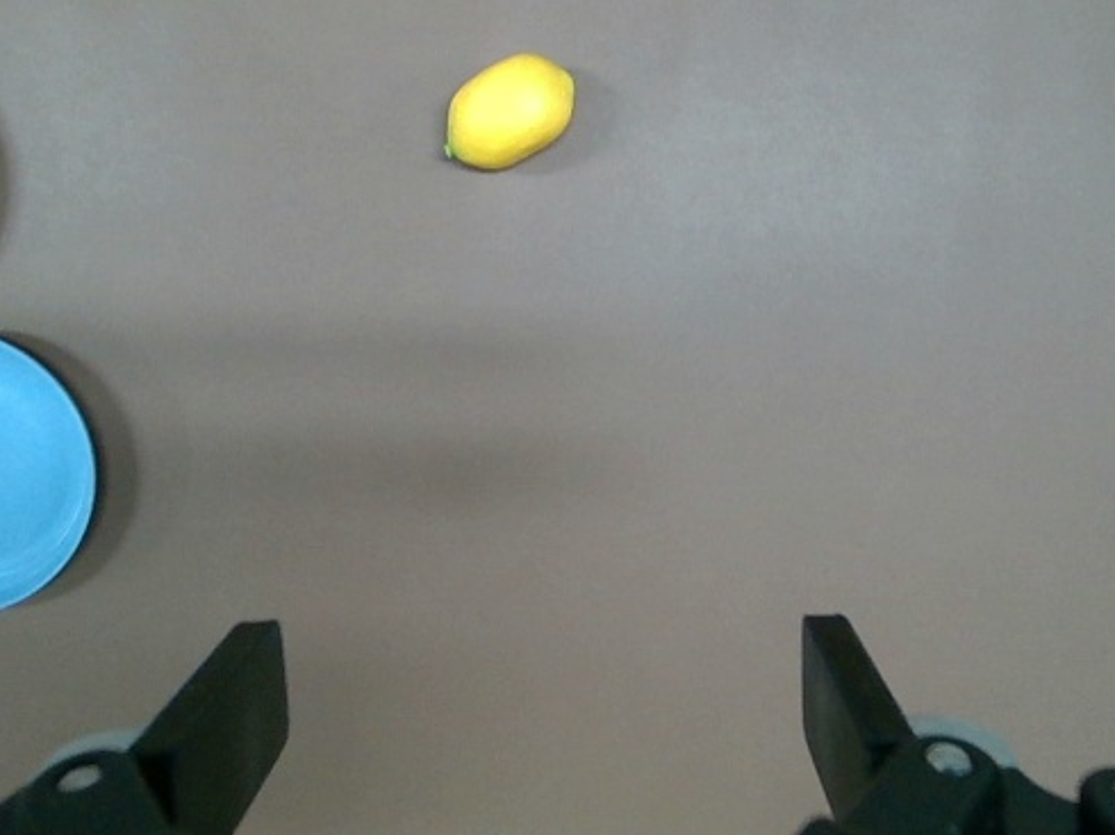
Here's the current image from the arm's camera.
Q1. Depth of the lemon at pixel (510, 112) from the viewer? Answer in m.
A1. ~0.531 metres

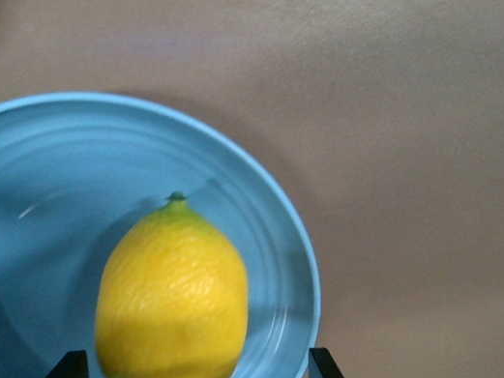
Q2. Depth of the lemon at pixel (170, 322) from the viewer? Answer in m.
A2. ~0.130 metres

